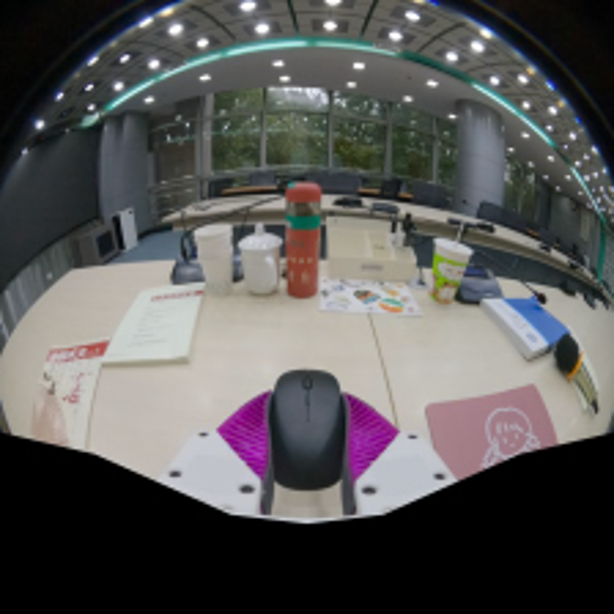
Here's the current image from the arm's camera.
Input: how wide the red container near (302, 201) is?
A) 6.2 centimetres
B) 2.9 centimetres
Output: A
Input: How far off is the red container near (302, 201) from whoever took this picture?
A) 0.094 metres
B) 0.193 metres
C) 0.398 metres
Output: C
